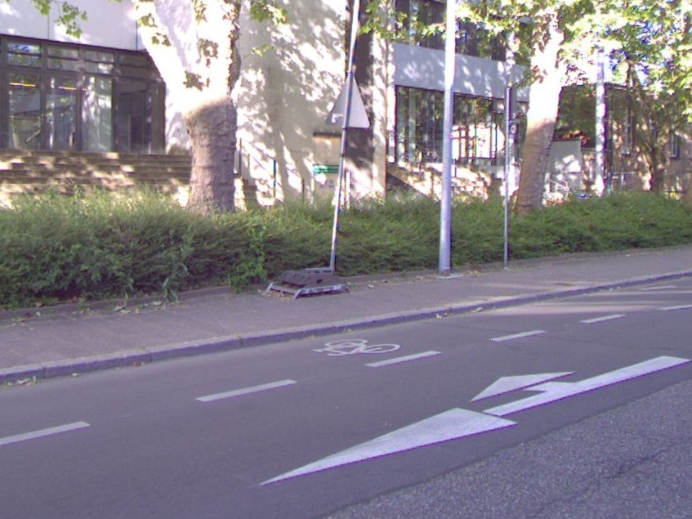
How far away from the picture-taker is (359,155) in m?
24.7

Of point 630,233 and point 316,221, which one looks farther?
point 630,233

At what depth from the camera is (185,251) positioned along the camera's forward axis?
385 inches

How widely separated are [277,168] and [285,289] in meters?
11.6

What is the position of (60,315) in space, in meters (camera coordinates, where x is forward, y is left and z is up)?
(8.63, 3.12, -0.61)

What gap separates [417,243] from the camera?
45.9 ft

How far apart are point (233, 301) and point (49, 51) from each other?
19.9 meters

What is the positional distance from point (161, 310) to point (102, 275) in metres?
0.79

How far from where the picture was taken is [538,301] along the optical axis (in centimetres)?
1193

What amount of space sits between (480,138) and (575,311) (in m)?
28.2

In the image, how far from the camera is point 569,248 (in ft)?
58.2

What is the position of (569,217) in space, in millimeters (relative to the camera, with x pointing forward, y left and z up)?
(17760, -4506, 865)

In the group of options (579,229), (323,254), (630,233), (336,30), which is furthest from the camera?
(336,30)

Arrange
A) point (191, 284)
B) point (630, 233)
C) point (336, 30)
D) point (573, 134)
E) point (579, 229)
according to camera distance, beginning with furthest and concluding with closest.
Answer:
point (573, 134) → point (336, 30) → point (630, 233) → point (579, 229) → point (191, 284)

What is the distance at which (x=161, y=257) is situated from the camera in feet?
32.3

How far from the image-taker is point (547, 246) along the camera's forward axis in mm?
16957

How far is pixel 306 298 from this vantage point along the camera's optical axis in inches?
418

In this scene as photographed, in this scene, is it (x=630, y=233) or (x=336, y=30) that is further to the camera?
(x=336, y=30)

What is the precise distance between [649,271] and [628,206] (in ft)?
22.6

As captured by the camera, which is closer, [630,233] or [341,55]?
[630,233]

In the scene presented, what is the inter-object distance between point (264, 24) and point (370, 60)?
4320mm

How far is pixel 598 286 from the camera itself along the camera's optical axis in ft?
45.7

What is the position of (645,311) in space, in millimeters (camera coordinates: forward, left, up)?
(10896, -3612, -586)
